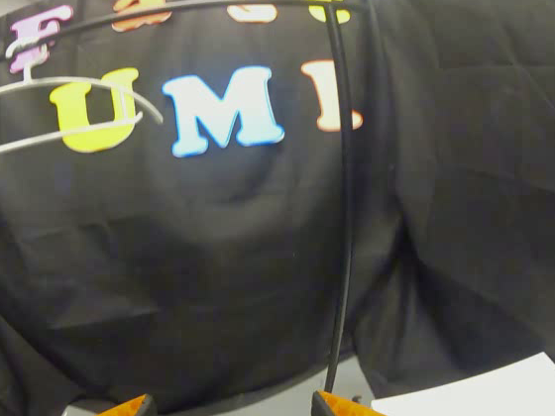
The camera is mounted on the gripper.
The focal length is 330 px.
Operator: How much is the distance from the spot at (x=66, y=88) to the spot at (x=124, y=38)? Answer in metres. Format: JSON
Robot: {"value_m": 0.277}
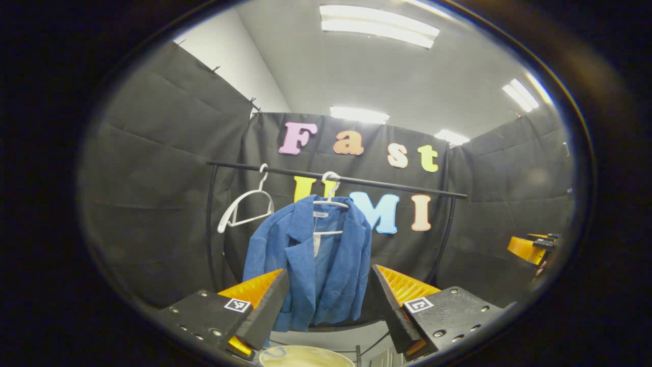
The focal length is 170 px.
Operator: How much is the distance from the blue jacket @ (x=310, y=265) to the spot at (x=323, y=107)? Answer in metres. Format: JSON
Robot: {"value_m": 3.520}
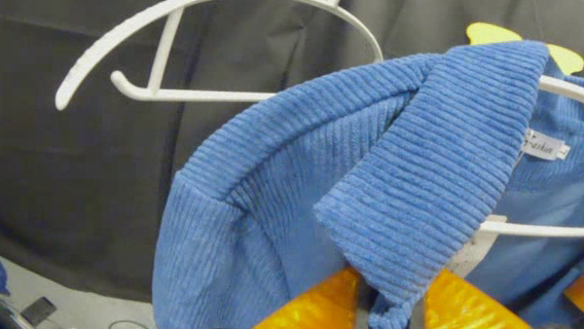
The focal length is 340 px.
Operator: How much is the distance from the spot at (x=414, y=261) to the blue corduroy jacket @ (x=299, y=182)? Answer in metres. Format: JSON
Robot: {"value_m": 0.070}
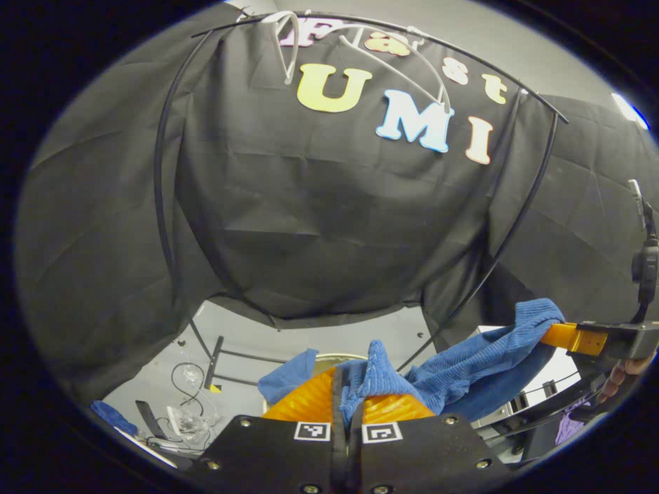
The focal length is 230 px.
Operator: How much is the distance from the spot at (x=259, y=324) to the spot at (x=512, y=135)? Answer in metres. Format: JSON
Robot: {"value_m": 1.948}
